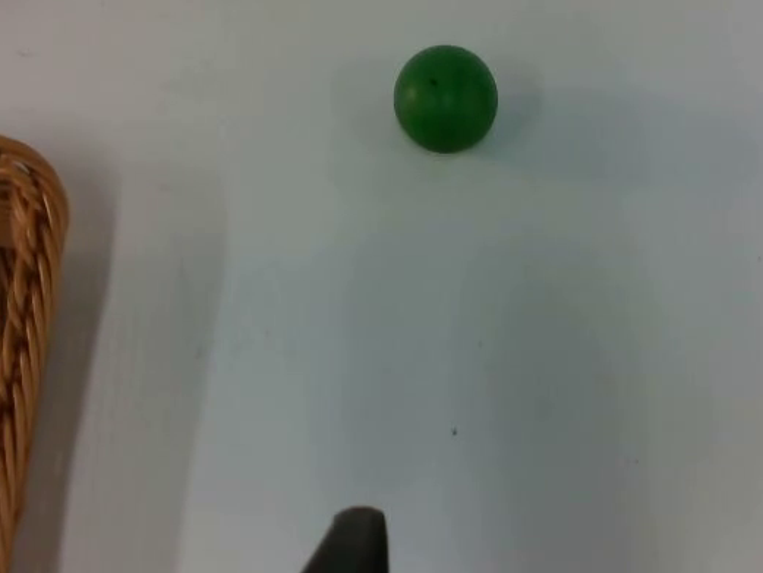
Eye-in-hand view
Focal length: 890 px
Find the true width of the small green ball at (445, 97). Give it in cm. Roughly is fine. 4 centimetres
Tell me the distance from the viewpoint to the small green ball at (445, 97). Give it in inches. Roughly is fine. 14 inches
